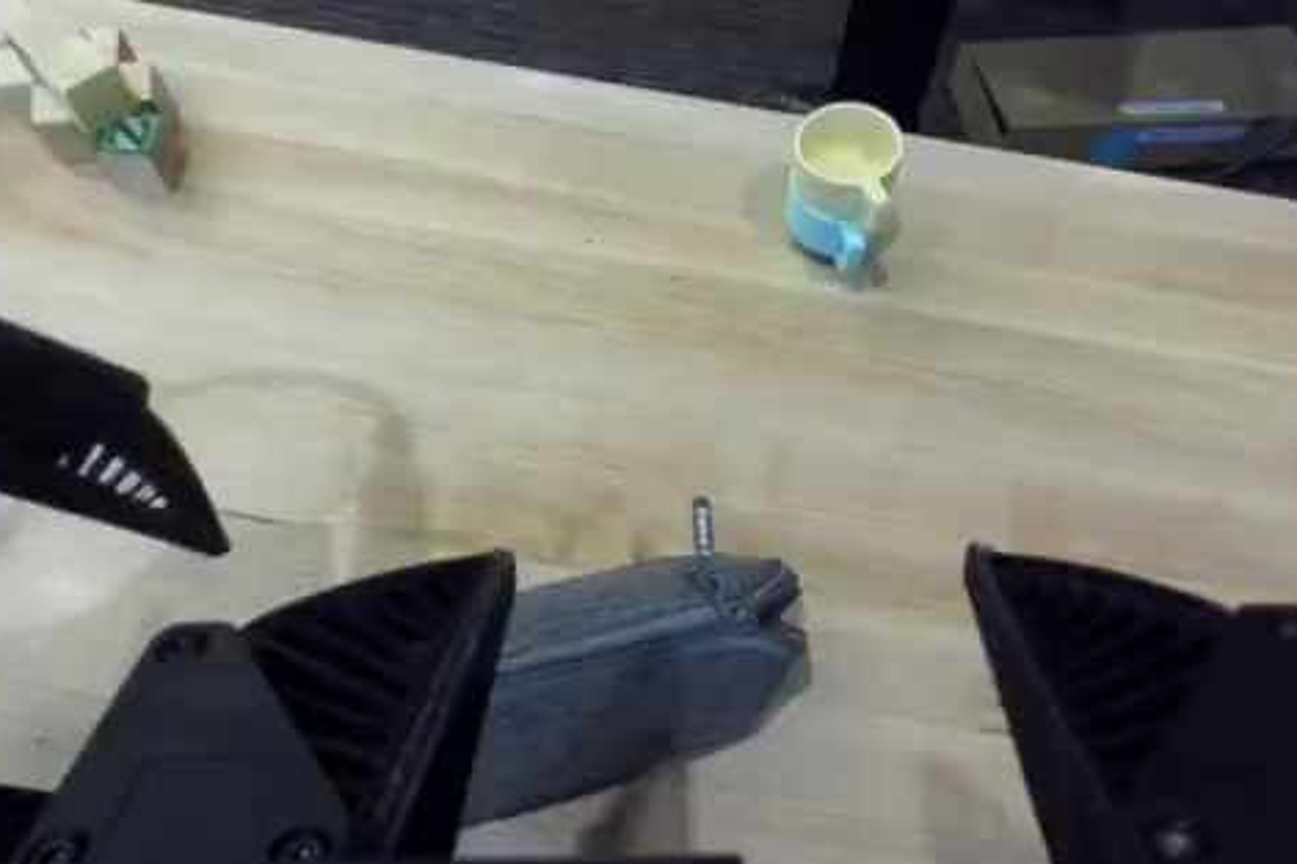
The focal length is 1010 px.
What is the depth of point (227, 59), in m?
0.601
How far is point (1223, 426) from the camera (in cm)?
54.8
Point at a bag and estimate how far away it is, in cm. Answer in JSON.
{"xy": [633, 680], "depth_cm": 37.5}
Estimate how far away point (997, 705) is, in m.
0.467
